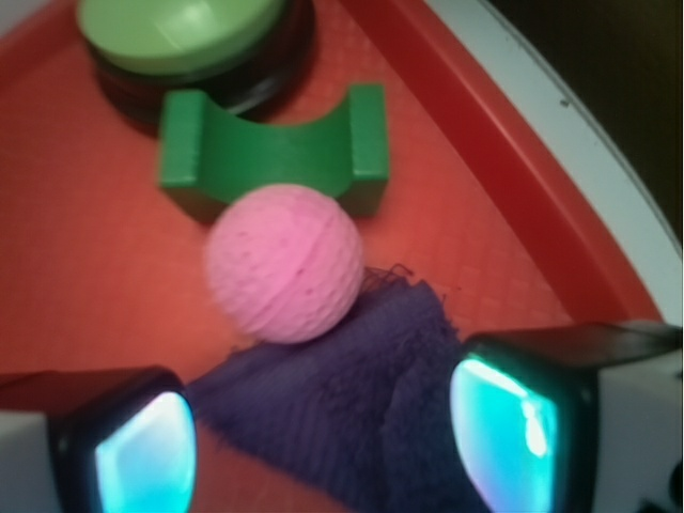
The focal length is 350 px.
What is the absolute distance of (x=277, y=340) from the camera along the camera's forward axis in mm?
90

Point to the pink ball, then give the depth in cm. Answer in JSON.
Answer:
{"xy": [283, 263], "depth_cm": 8.3}

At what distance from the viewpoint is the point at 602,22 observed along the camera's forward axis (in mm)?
134

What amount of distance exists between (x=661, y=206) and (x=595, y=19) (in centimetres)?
8.6

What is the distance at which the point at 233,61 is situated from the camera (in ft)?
0.352

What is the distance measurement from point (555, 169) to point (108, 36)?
0.476ft

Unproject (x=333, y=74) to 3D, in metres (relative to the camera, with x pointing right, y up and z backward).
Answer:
(0.004, 0.073, -0.134)

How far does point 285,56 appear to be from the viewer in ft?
0.389

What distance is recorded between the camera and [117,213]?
12.5cm

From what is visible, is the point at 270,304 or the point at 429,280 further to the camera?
the point at 429,280

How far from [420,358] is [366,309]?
19 millimetres

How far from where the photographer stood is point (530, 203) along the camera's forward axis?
0.358 feet

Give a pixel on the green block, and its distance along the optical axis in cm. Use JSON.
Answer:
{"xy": [281, 149], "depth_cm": 11.3}

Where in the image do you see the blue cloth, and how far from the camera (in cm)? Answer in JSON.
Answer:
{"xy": [343, 406], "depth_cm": 9.0}

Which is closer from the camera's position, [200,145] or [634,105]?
[200,145]

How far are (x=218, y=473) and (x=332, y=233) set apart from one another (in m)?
0.080

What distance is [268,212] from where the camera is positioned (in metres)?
0.085

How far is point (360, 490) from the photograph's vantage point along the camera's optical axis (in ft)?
0.282

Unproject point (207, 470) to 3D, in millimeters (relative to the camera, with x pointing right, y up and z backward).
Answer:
(-35, -63, -103)
